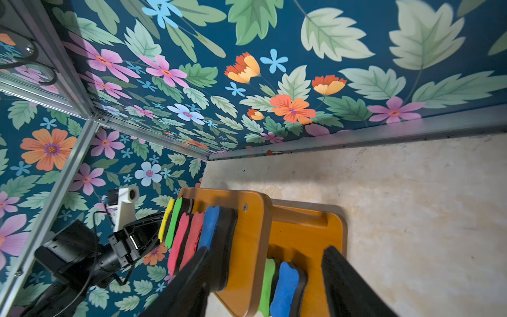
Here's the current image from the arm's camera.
> gap between jaw tips and the blue eraser @ x=210, y=228? (Unit: mm) Return JSON.
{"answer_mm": 101}
